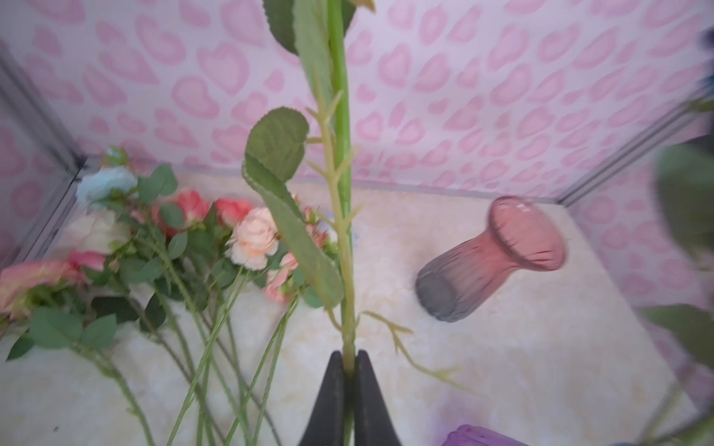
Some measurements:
Query: Which lies at a shorter distance from the camera: the spot at 206,117 or the pink-and-grey vase seen at 491,262?
1. the pink-and-grey vase seen at 491,262
2. the spot at 206,117
Result: 1. the pink-and-grey vase seen at 491,262
Query: Using depth, how far is the spot at 186,264 from the pink-and-grey vase seen at 491,262?
1. 26.0 cm
2. 42.6 cm
Result: 2. 42.6 cm
Query: Say which is more distant from the camera: the spot at 140,32 or the spot at 639,45.
1. the spot at 140,32
2. the spot at 639,45
Result: 2. the spot at 639,45
Query: What's the distance to the spot at 336,100 from the camera position?
1. 4.2 cm
2. 13.4 cm
3. 2.3 cm
4. 7.5 cm
Result: 4. 7.5 cm
Query: Estimate depth: the spot at 186,264.
1. 58.0 cm
2. 37.0 cm
Result: 2. 37.0 cm
